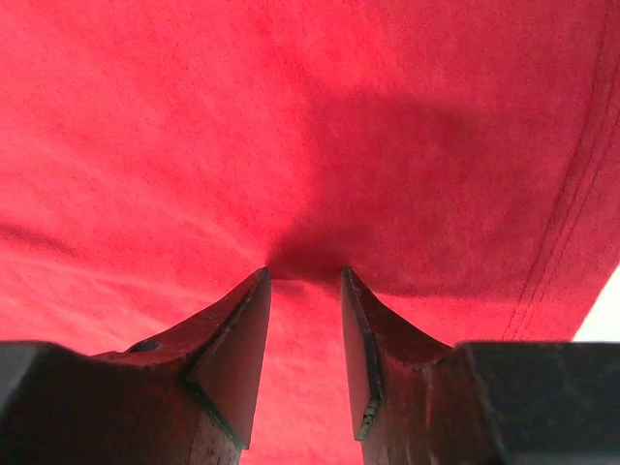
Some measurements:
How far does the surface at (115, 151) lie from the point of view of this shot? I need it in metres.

0.130

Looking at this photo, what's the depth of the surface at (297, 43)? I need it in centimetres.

9.9

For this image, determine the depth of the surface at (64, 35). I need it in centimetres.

10.8

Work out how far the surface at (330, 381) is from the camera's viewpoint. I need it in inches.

7.8

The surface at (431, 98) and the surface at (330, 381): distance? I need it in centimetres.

15.1

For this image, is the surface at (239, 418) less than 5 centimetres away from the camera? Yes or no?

No.

